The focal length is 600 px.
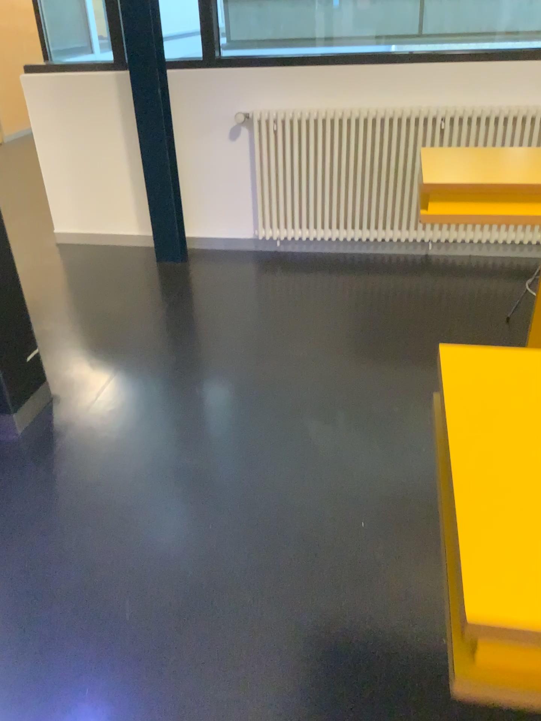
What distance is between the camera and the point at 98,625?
1.56 metres

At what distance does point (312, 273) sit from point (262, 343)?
92cm

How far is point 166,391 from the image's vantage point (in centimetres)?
251

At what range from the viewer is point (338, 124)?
3.39 metres

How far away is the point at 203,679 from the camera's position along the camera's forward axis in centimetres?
142

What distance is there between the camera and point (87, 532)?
1840mm

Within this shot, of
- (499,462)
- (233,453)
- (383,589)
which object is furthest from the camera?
(233,453)

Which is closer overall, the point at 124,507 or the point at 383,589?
the point at 383,589

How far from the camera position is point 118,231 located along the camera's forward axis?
13.3 feet

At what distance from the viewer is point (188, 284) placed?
11.5ft

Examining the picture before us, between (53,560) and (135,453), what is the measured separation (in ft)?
1.65

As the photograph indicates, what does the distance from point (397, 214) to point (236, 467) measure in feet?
6.98

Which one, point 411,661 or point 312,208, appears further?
point 312,208

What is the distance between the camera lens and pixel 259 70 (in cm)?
338

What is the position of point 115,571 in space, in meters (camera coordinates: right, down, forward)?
(-0.44, 0.62, 1.71)

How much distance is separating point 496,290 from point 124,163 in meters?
2.35

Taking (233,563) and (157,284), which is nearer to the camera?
(233,563)

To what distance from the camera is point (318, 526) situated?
1.82 meters

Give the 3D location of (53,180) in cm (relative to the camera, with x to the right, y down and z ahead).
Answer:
(-142, -113, 395)

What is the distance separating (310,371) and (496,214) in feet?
3.56

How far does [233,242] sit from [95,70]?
1289mm

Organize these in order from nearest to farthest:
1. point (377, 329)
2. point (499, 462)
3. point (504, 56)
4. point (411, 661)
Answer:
point (499, 462) < point (411, 661) < point (377, 329) < point (504, 56)

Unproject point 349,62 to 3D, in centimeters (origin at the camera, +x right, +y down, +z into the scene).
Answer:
(44, -159, 329)
